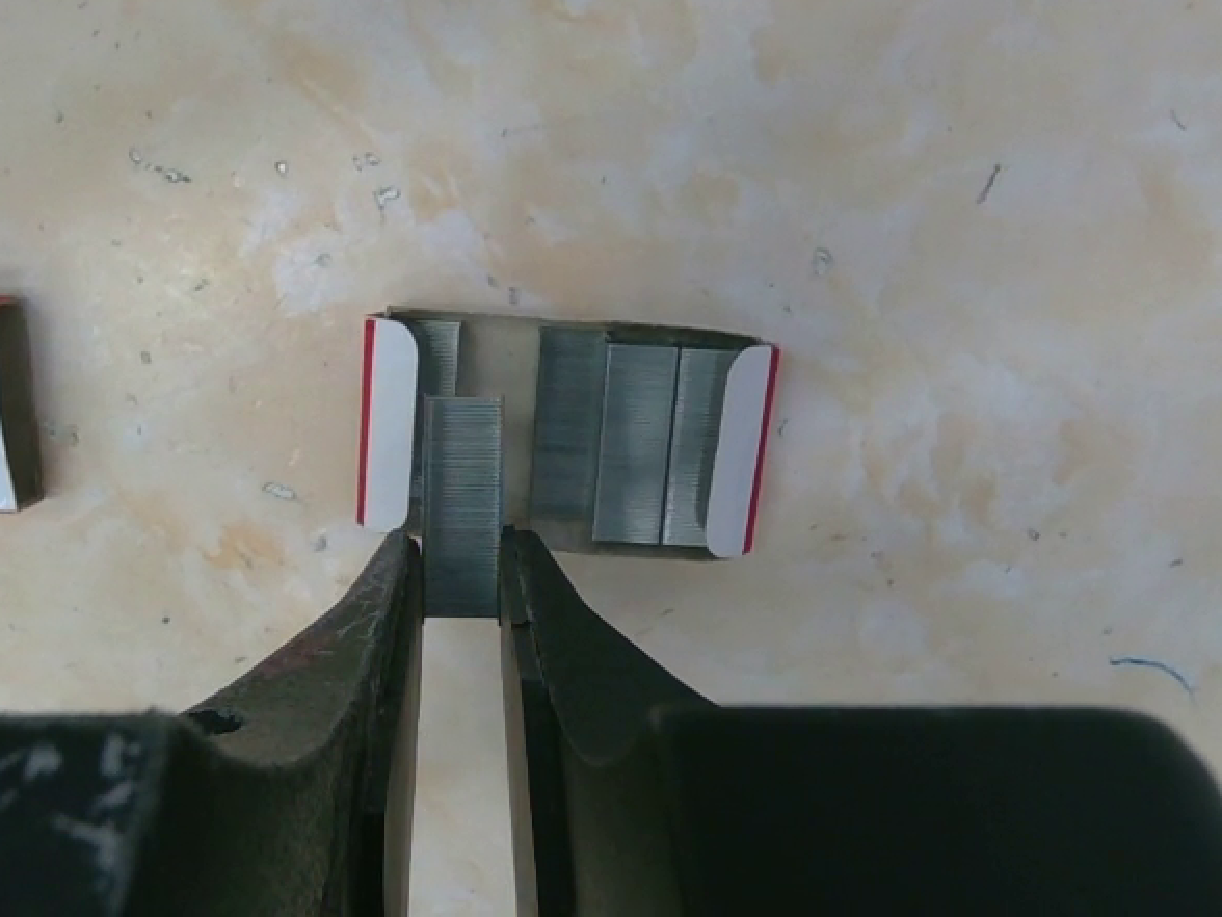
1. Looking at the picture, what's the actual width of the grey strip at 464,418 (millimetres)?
12 mm.
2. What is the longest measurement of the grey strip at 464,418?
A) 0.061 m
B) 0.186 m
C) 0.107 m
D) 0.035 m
D
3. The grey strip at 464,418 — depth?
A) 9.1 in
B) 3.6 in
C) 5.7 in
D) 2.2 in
C
